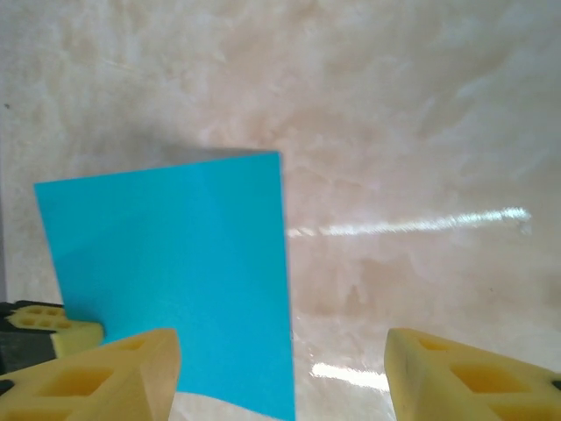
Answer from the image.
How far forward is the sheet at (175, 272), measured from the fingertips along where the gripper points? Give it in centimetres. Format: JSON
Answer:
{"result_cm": 16.0}
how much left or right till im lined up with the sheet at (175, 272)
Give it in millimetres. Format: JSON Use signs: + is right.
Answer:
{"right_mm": -84}
